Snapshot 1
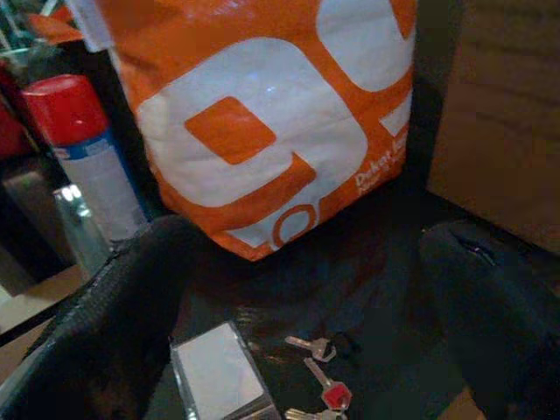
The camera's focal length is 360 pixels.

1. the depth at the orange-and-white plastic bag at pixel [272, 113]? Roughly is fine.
31 cm
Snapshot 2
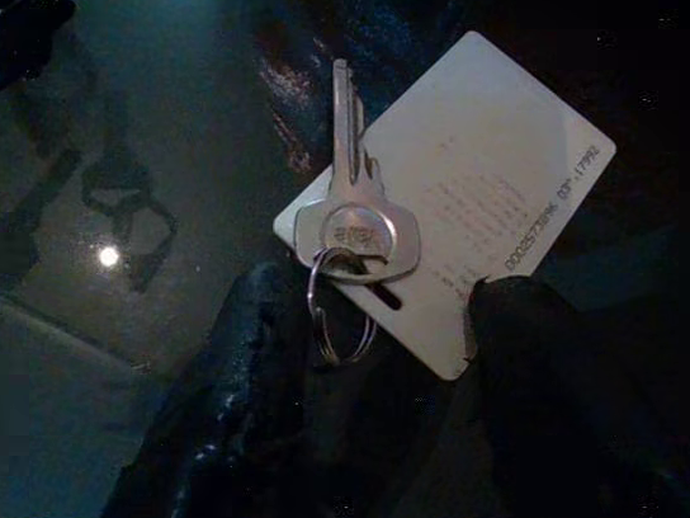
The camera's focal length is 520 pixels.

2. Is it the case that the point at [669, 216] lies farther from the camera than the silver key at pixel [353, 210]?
Yes
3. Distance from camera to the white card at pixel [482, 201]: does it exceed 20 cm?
No
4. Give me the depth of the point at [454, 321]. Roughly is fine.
11 cm
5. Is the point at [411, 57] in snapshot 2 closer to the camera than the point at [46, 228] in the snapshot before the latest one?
Yes
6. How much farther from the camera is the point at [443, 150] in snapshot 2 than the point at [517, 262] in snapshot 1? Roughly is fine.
5 cm
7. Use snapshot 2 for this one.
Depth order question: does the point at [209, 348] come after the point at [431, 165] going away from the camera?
No
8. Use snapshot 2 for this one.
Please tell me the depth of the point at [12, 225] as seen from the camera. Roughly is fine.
11 cm
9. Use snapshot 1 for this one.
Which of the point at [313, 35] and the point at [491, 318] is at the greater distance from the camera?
The point at [313, 35]
